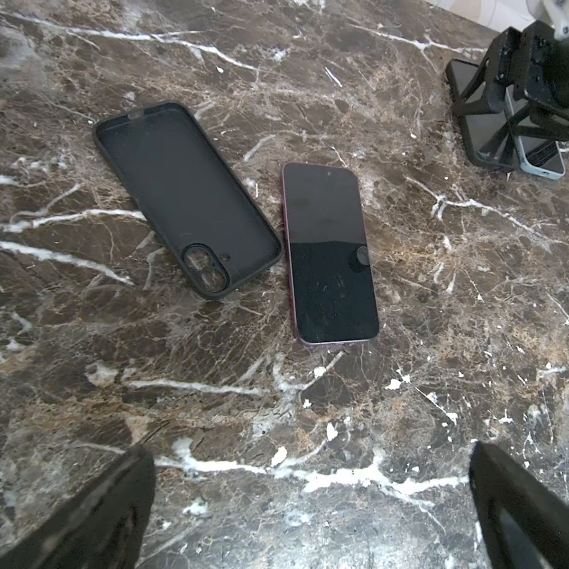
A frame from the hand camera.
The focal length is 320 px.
Q: Relative to my gripper, is the empty phone case seen at (187, 197) on the left or the right?
A: Left
